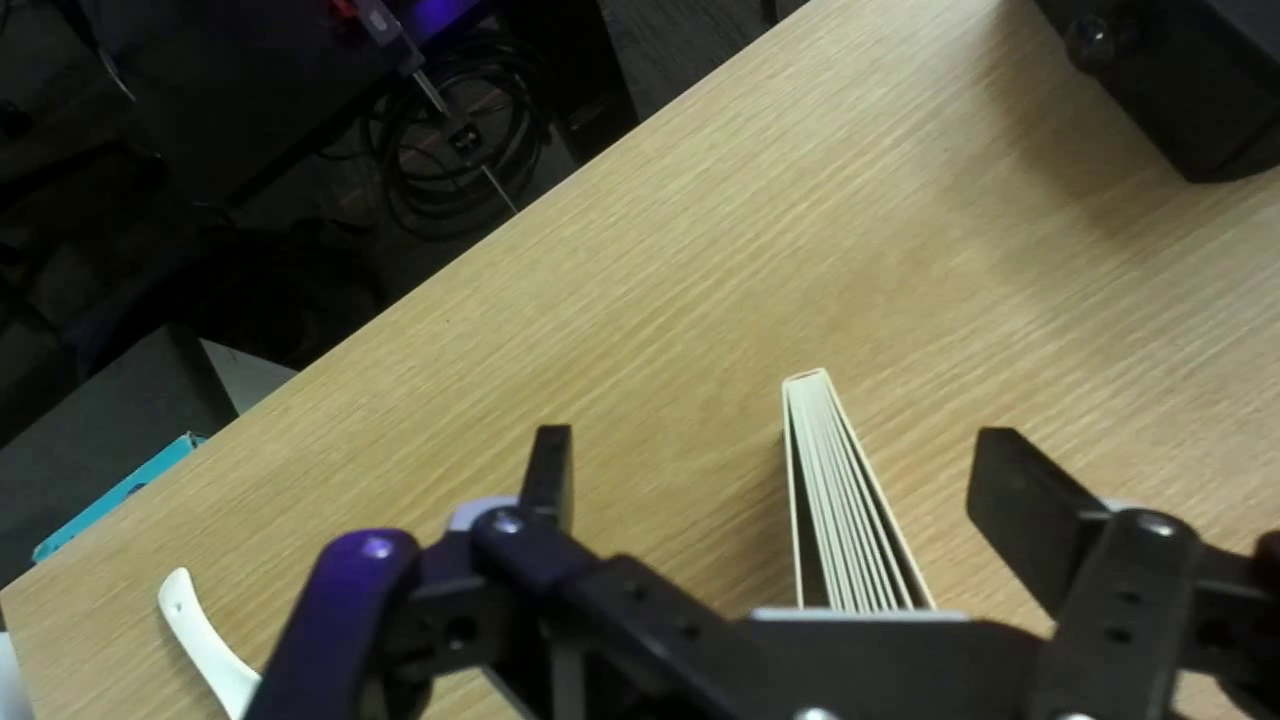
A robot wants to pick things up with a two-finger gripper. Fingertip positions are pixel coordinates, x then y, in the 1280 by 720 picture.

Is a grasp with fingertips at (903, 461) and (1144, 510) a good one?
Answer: No

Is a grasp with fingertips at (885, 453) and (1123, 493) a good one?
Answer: No

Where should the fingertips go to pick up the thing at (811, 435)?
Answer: [[753, 517], [901, 470]]

